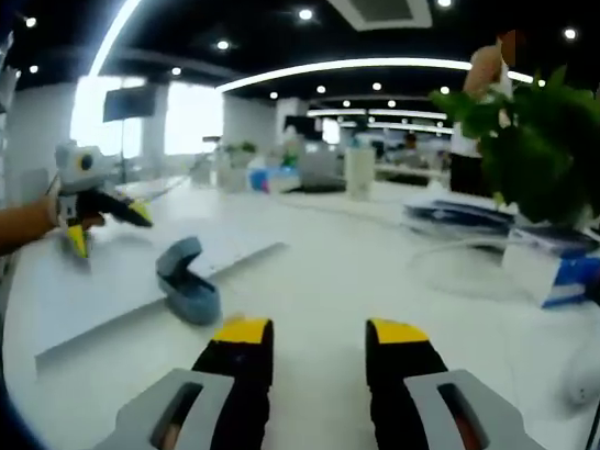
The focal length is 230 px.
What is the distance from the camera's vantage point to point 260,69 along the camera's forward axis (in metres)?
4.129

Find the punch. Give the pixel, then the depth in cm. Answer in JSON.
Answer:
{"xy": [187, 280], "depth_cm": 14.9}

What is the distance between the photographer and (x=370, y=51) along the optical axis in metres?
2.945

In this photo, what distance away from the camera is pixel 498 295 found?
0.496 feet

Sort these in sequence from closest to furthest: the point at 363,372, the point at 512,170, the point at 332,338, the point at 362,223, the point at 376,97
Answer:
the point at 363,372, the point at 332,338, the point at 512,170, the point at 362,223, the point at 376,97

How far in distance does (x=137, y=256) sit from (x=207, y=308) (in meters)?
0.162

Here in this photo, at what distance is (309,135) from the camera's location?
13.030 feet

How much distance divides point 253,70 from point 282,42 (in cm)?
144.6

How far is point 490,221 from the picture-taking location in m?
0.331

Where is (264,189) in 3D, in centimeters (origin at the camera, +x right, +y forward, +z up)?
(-9.6, 61.9, 9.6)

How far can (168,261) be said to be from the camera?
14.3 cm

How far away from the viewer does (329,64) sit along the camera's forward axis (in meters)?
3.380

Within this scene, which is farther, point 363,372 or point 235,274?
point 235,274

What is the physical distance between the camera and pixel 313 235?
0.318m

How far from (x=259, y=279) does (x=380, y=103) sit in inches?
224.86

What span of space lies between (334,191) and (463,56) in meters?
3.903

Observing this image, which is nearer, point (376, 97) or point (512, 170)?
point (512, 170)

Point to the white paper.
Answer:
(115, 278)

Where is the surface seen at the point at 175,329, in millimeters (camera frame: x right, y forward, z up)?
(-85, 130, -71)
